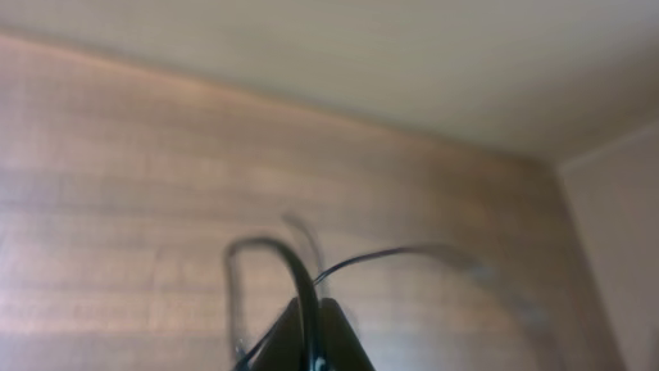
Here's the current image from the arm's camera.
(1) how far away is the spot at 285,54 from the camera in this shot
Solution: 63.5 centimeters.
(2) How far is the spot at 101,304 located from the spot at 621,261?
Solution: 99.8 centimeters.
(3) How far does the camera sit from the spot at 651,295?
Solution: 86.1 centimeters.
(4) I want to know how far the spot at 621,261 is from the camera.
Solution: 91.6 centimeters.
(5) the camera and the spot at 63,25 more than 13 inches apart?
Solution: Yes.
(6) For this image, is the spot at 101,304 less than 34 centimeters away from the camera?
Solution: No.
